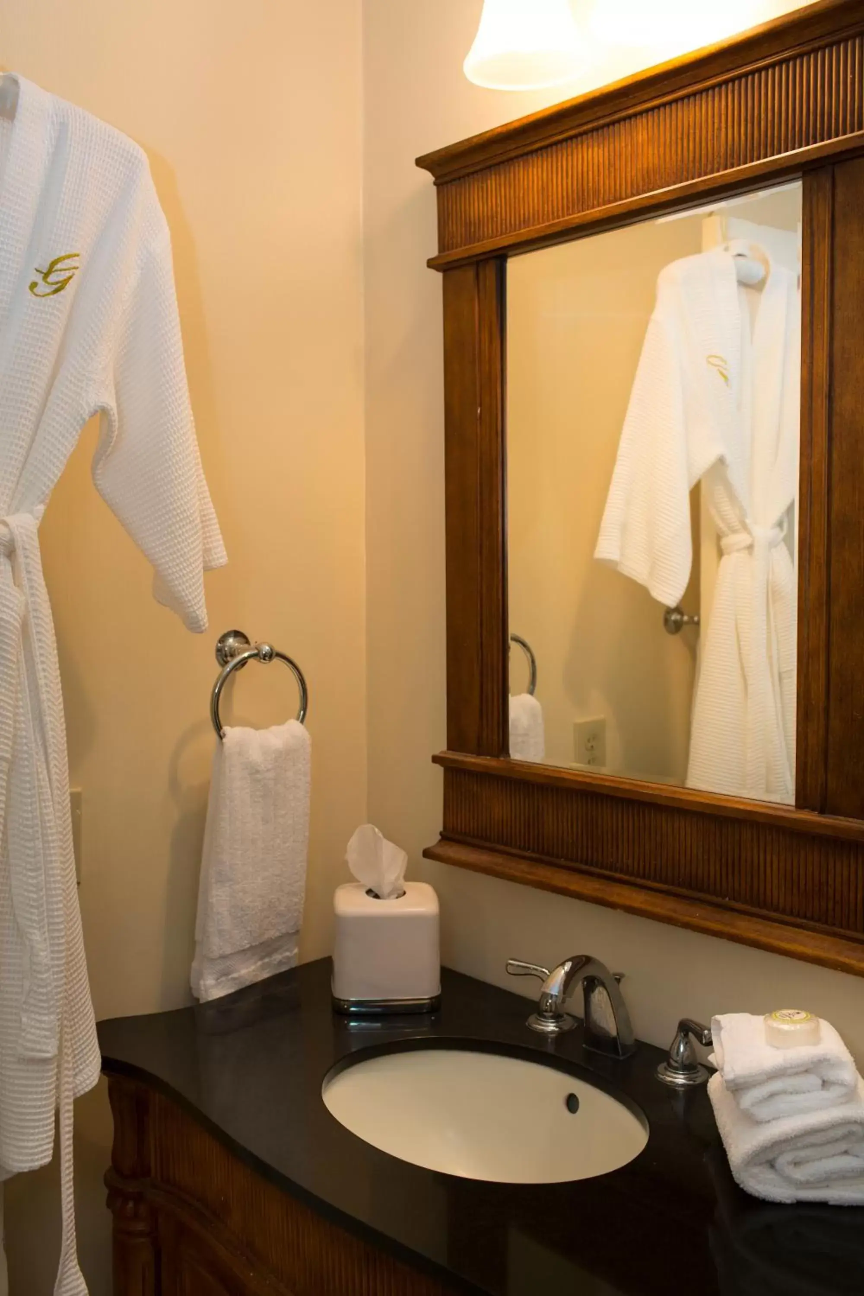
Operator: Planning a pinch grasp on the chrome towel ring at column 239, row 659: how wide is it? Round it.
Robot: My estimate is 13 centimetres.
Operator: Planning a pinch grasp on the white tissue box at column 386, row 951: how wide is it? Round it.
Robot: My estimate is 14 centimetres.
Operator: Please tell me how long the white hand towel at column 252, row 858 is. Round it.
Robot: Roughly 35 centimetres at its longest.
